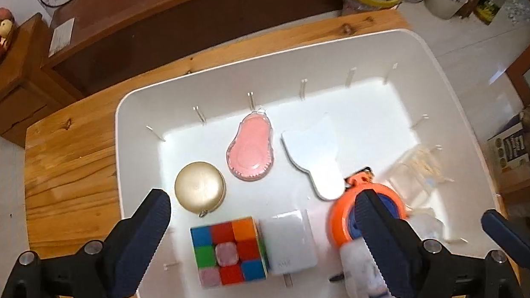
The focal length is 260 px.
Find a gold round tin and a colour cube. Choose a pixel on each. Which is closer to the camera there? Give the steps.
Gold round tin: at (199, 186), depth ≈ 25.2 cm
Colour cube: at (229, 252), depth ≈ 19.1 cm
Depths: 19.1 < 25.2
Closer: colour cube
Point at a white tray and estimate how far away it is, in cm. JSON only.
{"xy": [345, 50], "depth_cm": 24.4}
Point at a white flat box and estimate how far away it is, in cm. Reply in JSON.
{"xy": [289, 239], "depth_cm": 21.7}
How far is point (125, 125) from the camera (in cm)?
22.0
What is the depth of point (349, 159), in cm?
27.0
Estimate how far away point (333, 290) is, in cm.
21.3
